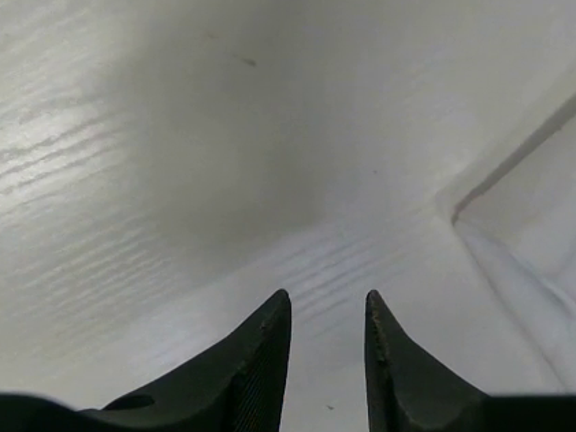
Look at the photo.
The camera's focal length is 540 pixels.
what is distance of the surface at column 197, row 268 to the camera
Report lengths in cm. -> Looks like 17.4 cm.
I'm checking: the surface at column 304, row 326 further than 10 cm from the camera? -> Yes
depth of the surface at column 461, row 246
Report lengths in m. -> Somewhere near 0.189 m.
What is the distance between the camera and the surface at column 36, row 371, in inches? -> Close to 6.9 in.
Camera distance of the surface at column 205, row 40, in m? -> Somewhere near 0.155 m.
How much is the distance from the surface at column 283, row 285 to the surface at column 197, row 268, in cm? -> Looks like 2.9 cm.
